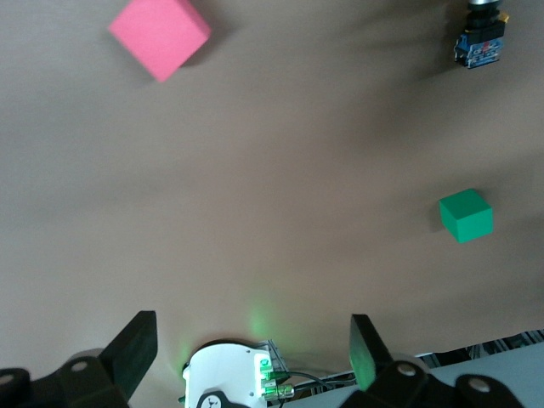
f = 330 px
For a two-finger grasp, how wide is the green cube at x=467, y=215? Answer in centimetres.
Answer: About 6.7cm
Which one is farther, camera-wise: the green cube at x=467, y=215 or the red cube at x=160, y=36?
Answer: The green cube
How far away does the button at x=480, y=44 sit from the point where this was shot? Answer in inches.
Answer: About 13.4in
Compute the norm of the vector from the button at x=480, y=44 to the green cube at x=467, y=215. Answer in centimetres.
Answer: About 22.0cm
